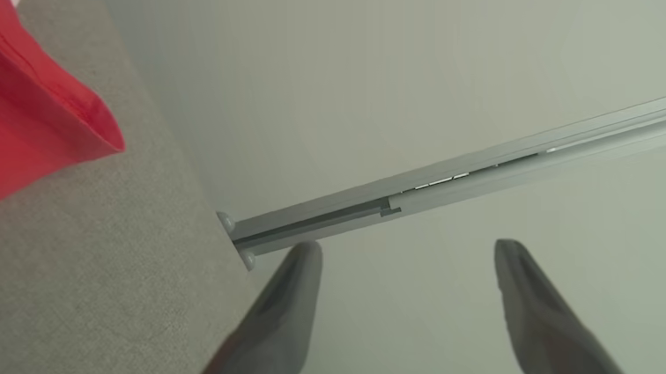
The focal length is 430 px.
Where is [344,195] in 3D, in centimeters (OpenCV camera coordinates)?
(1.9, 1.5, 67.2)

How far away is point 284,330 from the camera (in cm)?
8.2

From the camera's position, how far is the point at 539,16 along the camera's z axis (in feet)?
1.772

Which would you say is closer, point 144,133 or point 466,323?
point 144,133

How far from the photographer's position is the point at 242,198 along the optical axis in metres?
0.689

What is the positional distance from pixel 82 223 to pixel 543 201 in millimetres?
609

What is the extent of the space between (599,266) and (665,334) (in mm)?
227

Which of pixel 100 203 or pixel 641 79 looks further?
pixel 641 79

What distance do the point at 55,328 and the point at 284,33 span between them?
18.19 inches

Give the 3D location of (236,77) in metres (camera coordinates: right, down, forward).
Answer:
(-0.126, -0.145, 0.616)

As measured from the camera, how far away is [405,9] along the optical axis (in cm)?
55.7

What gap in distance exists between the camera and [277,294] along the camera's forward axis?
0.296ft

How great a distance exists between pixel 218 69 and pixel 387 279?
40.7 centimetres

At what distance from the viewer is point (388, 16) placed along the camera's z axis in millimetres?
563

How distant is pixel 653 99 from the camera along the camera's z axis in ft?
1.843

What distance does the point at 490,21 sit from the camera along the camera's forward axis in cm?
55.0

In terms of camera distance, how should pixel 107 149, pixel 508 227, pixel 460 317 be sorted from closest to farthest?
pixel 107 149
pixel 508 227
pixel 460 317

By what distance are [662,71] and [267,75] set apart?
55.3 centimetres

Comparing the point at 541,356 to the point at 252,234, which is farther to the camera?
the point at 252,234

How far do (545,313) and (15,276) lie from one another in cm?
20.9

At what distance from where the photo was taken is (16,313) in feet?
0.635

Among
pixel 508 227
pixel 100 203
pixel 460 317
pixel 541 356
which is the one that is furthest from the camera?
pixel 460 317

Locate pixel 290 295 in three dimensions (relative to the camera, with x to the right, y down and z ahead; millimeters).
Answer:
(-8, 22, 89)
